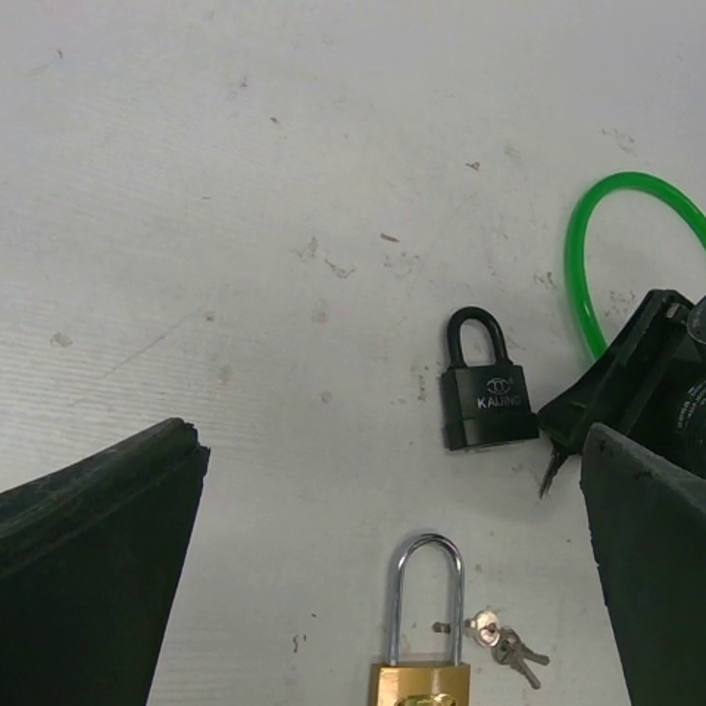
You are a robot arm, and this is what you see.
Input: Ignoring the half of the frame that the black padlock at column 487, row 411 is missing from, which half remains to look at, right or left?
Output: right
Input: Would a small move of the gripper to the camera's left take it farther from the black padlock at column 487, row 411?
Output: yes
